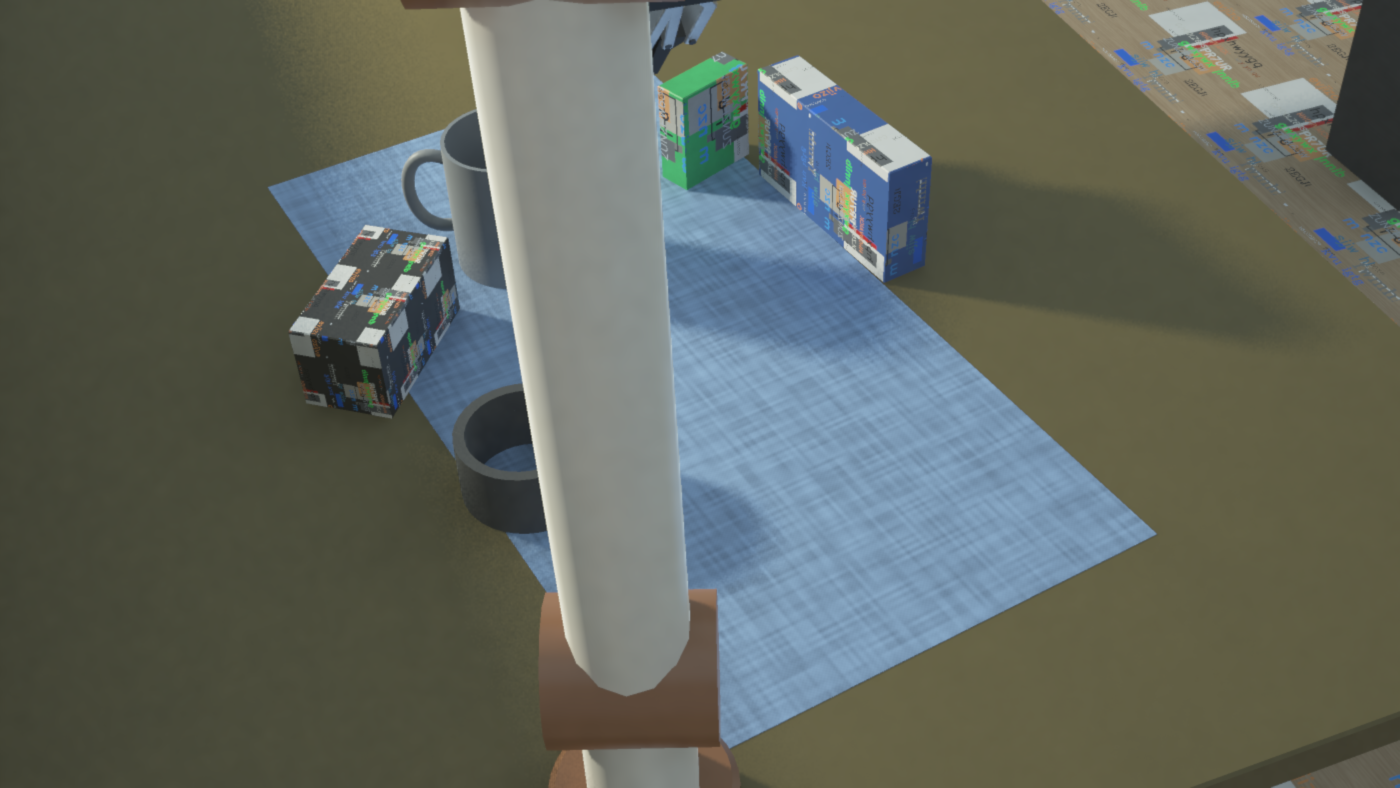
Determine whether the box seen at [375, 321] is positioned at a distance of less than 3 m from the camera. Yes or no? Yes
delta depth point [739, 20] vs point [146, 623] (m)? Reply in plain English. In this image, point [739, 20] is behind point [146, 623] by roughly 0.520 m.
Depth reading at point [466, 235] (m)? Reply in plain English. The camera depth at point [466, 235] is 1.249 m.
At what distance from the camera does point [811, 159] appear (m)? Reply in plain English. Relative to the camera, point [811, 159] sits at a depth of 1.282 m.
